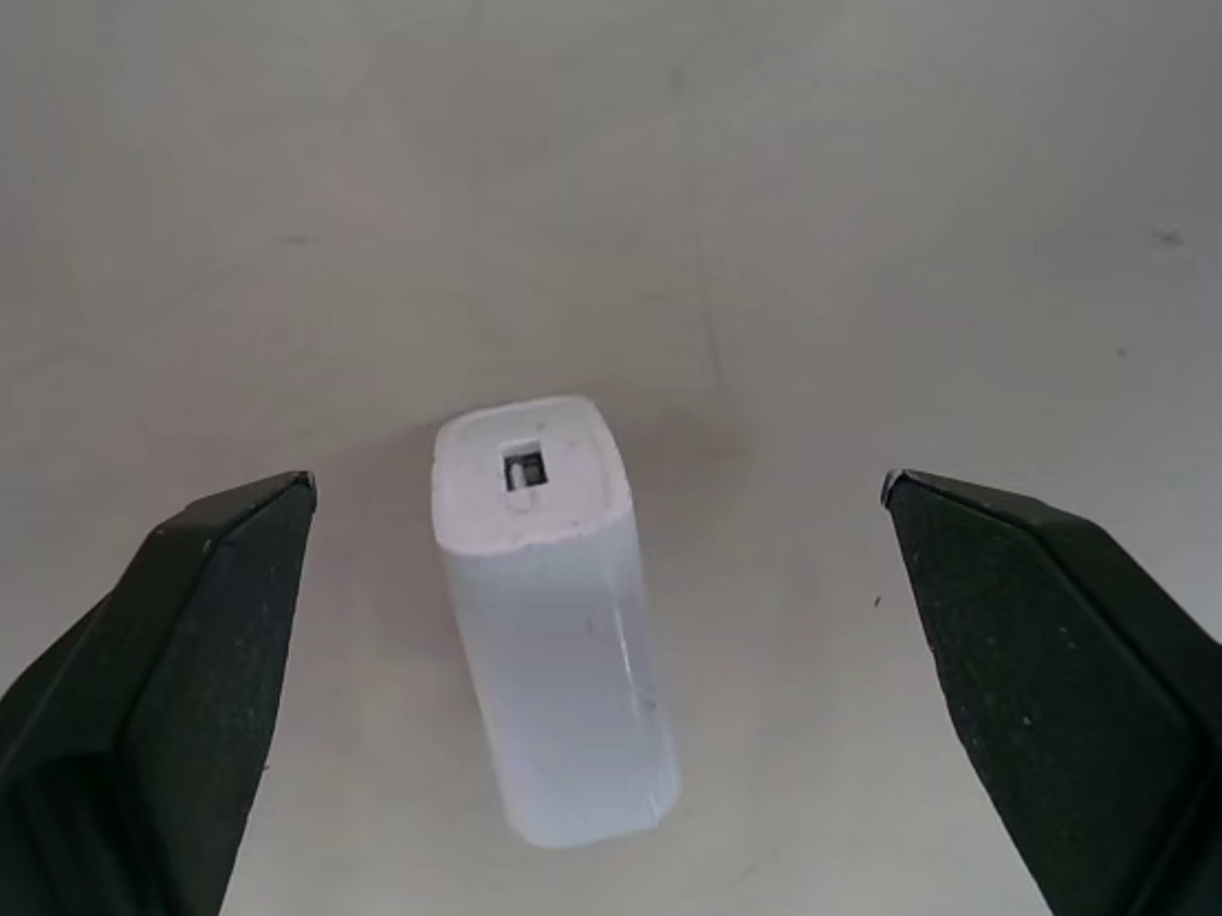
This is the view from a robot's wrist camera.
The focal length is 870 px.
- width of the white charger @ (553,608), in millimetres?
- Approx. 21 mm
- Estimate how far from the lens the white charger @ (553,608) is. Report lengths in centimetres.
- Approx. 9.3 cm
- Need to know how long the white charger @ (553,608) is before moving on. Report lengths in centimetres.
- Approx. 5.5 cm
